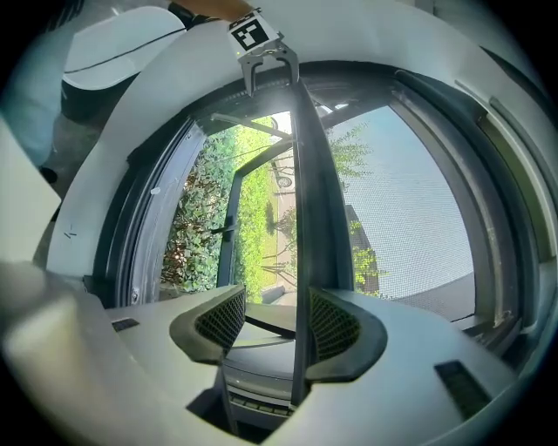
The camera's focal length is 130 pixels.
Between the point at x=199, y=122 and the point at x=199, y=174, the more distant from the lens is the point at x=199, y=174.
The actual distance between the point at x=161, y=176 and the point at x=201, y=220 is close to 0.314 m.
The depth of the point at x=161, y=176 is 0.289 m.
From where the picture was taken, the point at x=203, y=256 is about 0.556 m away.
From the look of it, the point at x=201, y=220 is 0.576 m from the camera.
